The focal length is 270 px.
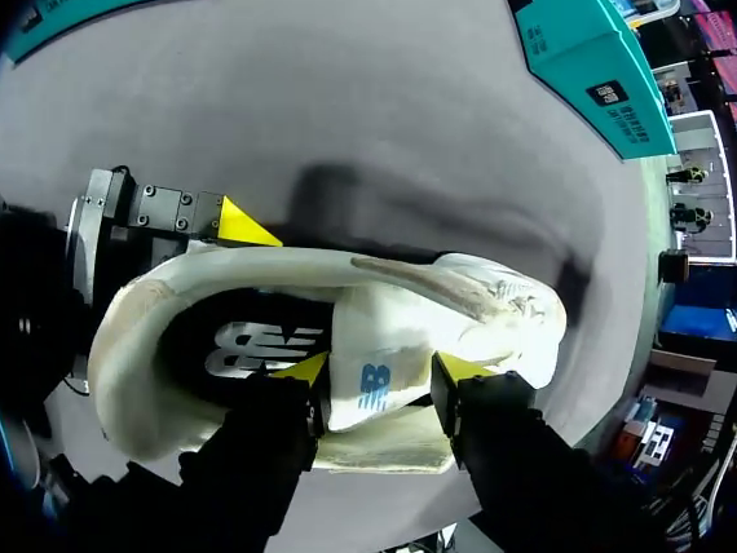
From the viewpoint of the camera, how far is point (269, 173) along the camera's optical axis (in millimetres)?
153

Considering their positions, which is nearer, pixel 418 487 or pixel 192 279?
pixel 192 279

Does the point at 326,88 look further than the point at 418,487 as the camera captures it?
No

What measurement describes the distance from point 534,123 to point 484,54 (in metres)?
0.096

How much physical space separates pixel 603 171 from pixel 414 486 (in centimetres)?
52.0

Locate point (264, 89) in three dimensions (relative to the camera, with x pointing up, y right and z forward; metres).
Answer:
(0.123, -0.072, 0.143)

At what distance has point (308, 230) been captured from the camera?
16.6 centimetres

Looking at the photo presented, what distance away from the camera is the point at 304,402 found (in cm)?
7.9

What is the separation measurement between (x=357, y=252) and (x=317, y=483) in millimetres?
200

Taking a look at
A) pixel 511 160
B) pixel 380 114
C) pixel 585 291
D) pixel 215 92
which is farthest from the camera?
pixel 585 291

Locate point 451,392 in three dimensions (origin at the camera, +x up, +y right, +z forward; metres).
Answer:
(-0.041, 0.028, 0.086)

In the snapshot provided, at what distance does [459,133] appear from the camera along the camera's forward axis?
19.6 cm

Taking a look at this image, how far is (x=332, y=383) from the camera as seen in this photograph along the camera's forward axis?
0.347ft

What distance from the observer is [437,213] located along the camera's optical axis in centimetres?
19.6

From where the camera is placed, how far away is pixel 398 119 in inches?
6.99

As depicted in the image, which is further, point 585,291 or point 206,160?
point 585,291

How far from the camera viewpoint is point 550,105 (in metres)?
0.240

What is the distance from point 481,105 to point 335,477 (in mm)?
358

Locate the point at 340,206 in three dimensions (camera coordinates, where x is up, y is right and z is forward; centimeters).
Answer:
(4.5, -1.8, 17.1)

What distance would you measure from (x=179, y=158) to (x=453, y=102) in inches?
8.50

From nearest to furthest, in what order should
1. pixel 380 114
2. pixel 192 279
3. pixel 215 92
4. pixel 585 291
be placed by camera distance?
pixel 192 279
pixel 215 92
pixel 380 114
pixel 585 291

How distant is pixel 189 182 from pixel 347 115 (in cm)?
11.4

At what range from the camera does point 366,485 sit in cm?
20.0
